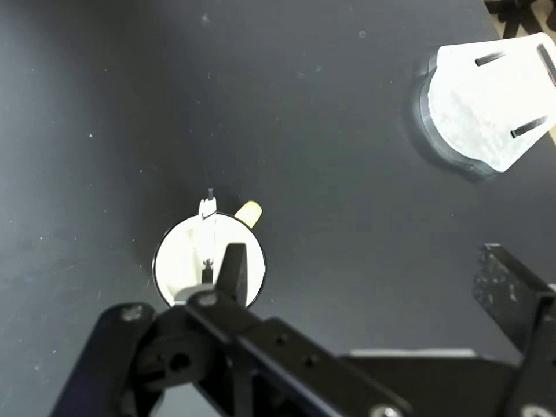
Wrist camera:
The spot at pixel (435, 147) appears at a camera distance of 56.9 cm.
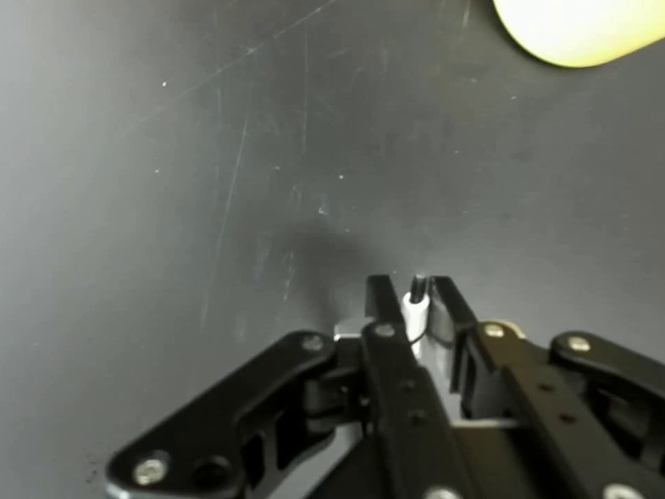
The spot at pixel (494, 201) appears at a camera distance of 24.9 cm.
